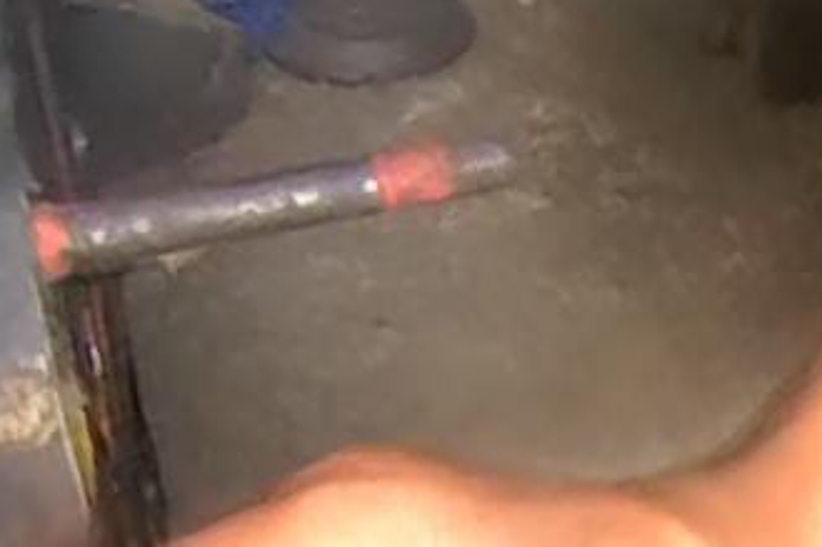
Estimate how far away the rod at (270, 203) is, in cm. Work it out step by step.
Endpoints: (33, 244), (512, 172)
Physical size ≈ 7.5 cm
Size in pixels = sqrt((512 - 33)^2 + (244 - 172)^2) = 484 px
Focal length ≈ 1450 px
Distance = focal length * physical size / size in pixels = 1450 * 7.5 / 484 = 22.5 cm
